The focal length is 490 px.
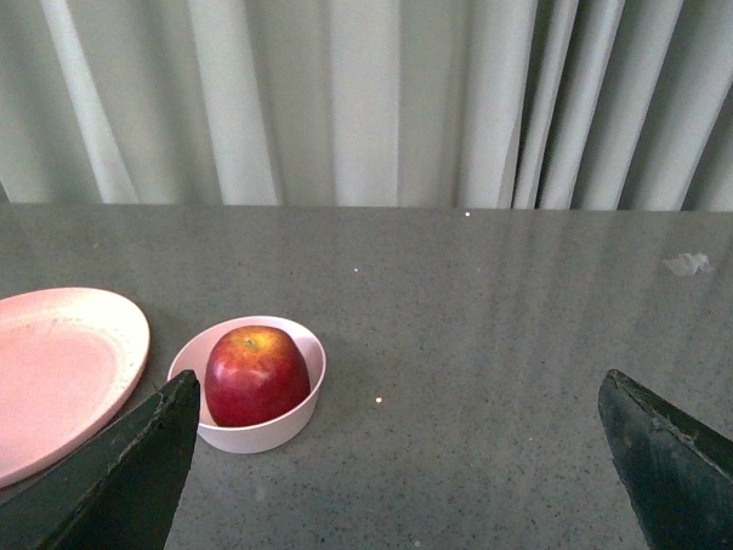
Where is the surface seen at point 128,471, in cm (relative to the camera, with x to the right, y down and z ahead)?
(-3.7, 3.0, 7.3)

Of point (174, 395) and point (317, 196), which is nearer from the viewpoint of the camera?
point (174, 395)

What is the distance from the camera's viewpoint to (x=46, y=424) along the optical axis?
1.250 feet

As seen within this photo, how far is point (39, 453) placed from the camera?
1.121 ft

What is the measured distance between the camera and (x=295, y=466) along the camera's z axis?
0.353m

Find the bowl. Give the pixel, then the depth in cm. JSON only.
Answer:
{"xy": [274, 431], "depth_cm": 35.1}

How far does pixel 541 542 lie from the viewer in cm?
30.9

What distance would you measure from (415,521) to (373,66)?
522mm

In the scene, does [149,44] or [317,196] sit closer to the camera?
[149,44]

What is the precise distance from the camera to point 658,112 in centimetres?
64.5

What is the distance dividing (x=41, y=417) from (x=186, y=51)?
1.595 feet

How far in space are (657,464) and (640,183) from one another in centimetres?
73.6

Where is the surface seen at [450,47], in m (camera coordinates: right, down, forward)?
(0.106, -0.286, 0.607)

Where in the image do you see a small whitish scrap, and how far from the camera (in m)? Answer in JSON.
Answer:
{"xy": [687, 264], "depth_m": 0.603}

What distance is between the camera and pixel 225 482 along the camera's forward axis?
1.123 feet

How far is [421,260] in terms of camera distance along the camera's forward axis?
60.8 cm

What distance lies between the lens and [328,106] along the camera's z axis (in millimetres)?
667

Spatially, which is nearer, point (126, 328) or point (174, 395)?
point (174, 395)

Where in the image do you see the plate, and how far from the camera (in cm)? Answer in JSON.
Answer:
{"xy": [43, 380], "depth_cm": 42.2}

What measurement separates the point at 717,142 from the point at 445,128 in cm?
37.8

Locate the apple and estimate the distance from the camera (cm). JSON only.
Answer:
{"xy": [256, 375], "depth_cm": 33.8}
